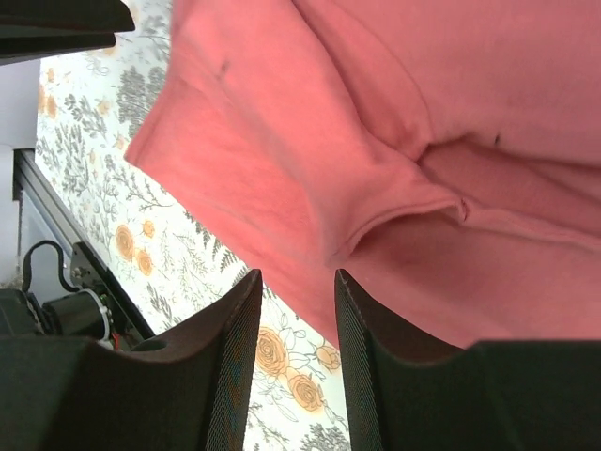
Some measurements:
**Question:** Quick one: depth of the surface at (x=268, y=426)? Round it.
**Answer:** About 30 centimetres.

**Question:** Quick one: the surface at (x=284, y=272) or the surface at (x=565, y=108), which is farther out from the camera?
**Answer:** The surface at (x=284, y=272).

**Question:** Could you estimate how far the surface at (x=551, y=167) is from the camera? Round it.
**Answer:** About 15 centimetres.

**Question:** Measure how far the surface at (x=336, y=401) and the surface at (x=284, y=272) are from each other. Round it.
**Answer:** About 10 centimetres.

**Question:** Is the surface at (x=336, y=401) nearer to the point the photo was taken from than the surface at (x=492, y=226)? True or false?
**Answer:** False.

